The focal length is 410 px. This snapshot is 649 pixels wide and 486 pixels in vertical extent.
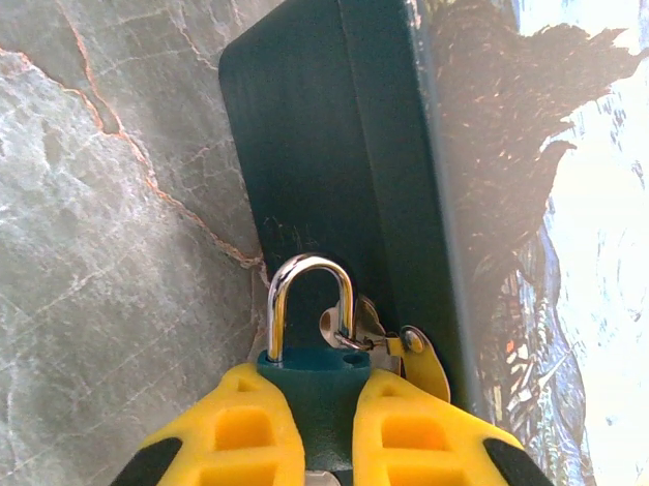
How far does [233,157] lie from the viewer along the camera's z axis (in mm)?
123

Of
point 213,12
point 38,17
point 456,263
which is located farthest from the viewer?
point 213,12

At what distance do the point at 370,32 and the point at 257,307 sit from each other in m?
0.088

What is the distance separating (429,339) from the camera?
0.257 ft

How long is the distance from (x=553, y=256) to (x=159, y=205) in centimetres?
10.0

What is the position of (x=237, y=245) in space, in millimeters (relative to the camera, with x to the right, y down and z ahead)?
(-27, 1, 126)

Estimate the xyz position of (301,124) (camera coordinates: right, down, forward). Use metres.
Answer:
(-0.005, -0.028, 0.096)

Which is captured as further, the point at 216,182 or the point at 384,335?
the point at 216,182

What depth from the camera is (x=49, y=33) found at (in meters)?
0.094

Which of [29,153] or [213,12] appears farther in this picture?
[213,12]

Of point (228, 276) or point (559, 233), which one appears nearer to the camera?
point (559, 233)

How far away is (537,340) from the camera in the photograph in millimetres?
89

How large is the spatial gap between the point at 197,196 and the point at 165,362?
0.048 m

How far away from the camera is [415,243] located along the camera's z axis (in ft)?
0.245

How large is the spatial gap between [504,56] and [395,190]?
0.114 ft

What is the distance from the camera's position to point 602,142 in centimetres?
9.9

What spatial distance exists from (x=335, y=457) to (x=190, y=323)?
5.9 cm

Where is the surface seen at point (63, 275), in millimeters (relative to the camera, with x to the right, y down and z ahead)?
(-63, 8, 99)

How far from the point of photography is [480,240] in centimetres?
7.5

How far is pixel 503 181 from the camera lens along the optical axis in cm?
7.8

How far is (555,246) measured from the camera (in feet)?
0.293

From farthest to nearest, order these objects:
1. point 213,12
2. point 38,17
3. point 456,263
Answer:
point 213,12 → point 38,17 → point 456,263

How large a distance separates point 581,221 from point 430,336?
0.164 feet
